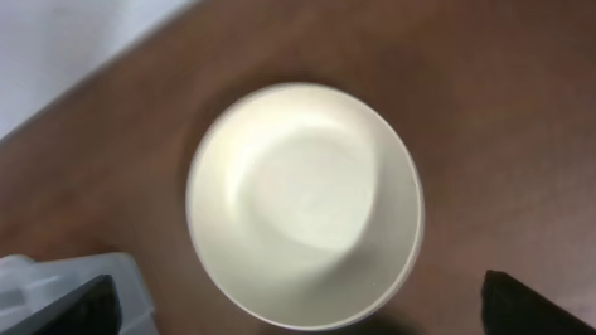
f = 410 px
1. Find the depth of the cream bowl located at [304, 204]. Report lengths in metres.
It's roughly 0.385 metres from the lens.
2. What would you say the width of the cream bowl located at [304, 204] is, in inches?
Just about 8.0 inches.
